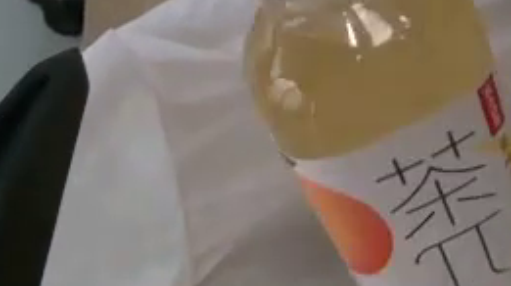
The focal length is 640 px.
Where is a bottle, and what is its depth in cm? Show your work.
Pixel: (371, 61)
Edge pixels: (294, 167), (493, 57)
Apparent size = √((493 - 294)² + (167 - 57)²) = 227 px
Real size ≈ 5.4 cm
Depth = focal length · real size / apparent size = 640 · 5.4 / 227 = 15.2 cm
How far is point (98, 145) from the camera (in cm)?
25.3
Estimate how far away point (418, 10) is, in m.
0.143
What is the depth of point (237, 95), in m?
0.257
